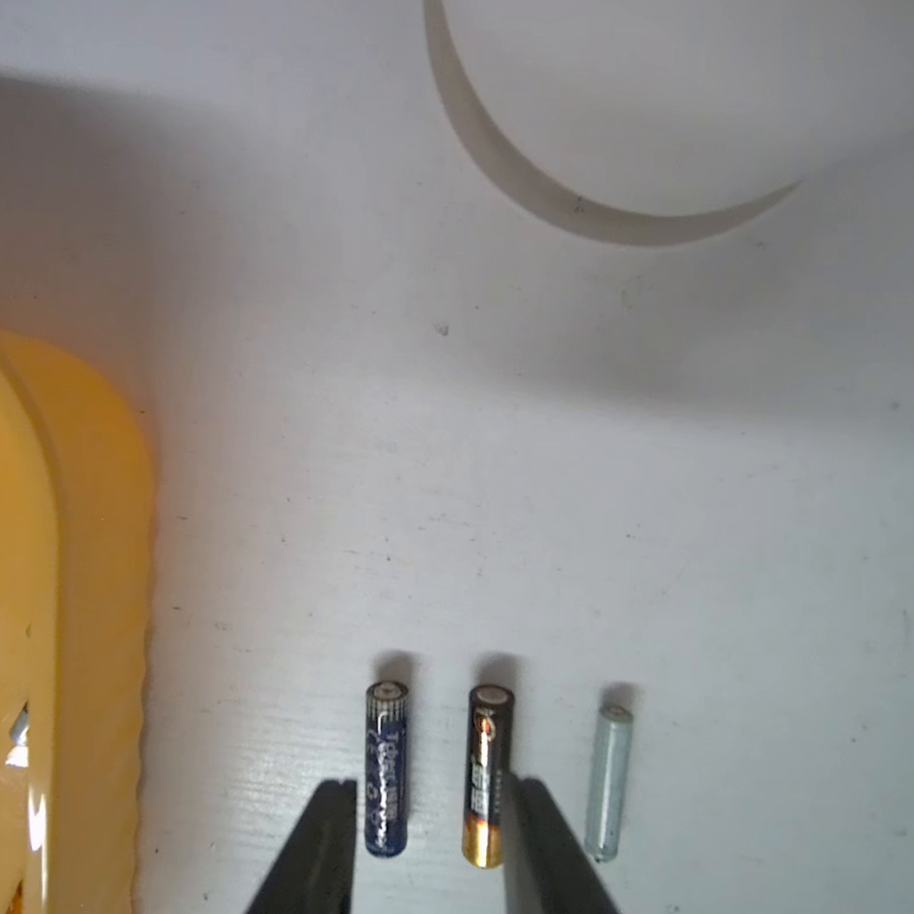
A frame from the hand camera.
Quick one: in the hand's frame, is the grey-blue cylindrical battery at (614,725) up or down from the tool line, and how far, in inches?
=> 2.1 in down
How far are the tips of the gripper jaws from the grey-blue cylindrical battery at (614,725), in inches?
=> 4.0 in
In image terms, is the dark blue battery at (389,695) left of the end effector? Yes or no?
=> yes
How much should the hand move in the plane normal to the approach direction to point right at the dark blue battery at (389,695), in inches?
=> 0.4 in left and 1.8 in down
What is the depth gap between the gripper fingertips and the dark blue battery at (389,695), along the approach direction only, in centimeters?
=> 6.8 cm
